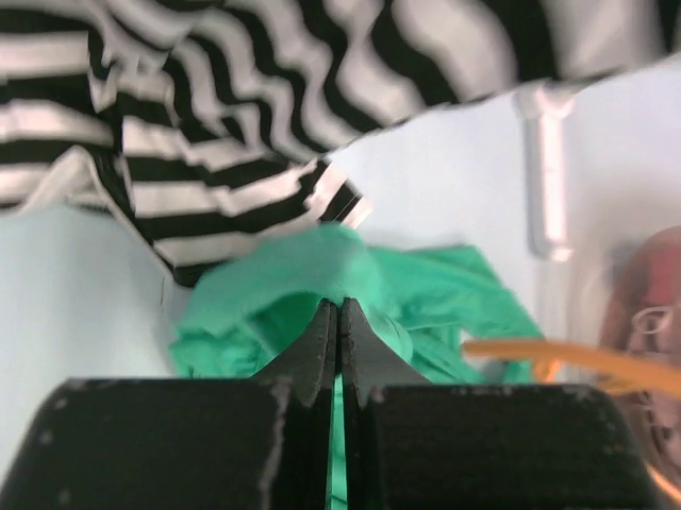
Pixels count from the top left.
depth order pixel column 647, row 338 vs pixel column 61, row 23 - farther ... Pixel column 647, row 338
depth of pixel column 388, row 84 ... 15.9 cm
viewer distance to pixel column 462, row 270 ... 37.4 cm
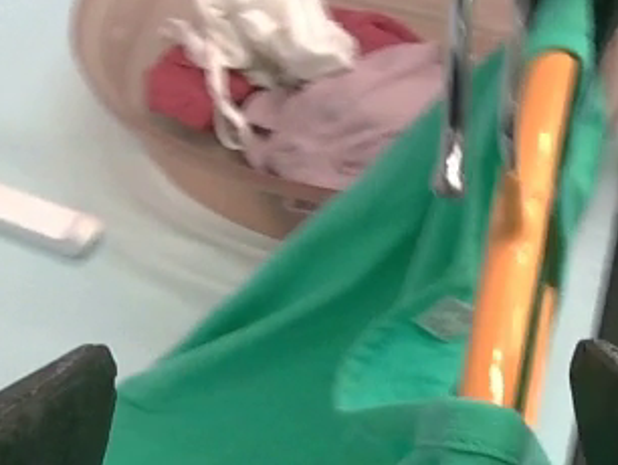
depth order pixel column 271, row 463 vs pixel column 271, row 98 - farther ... Pixel column 271, row 98
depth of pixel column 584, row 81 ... 20.1 cm
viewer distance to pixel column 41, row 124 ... 69.0 cm
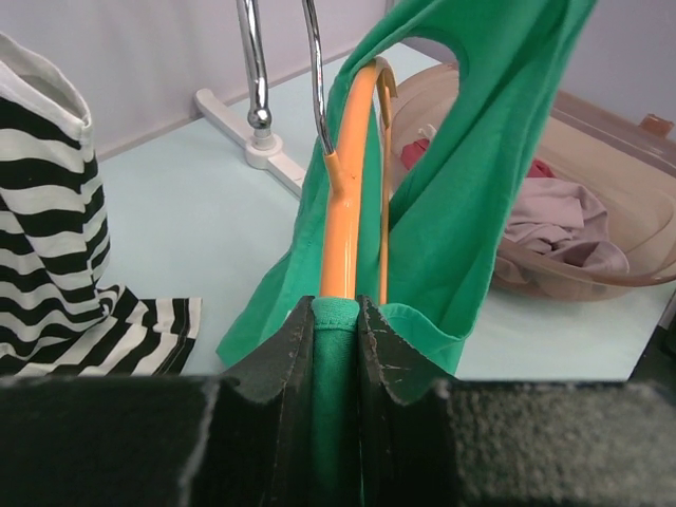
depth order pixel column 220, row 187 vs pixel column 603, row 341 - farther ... Pixel column 220, row 187
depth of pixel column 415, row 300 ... 25.7 cm
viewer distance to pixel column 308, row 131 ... 68.5 cm
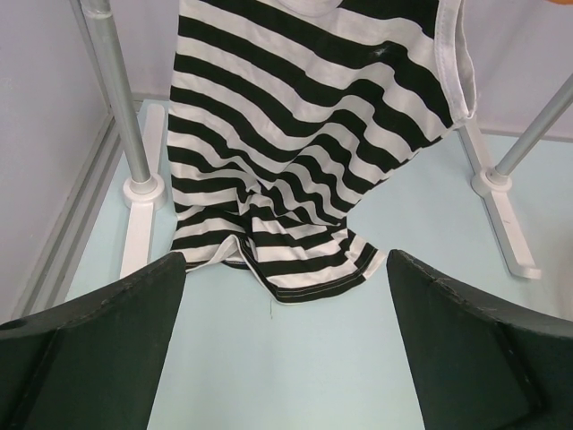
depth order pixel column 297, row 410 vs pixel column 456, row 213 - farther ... Pixel column 456, row 213
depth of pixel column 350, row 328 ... 43.2 cm
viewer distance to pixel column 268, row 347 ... 40.6 cm
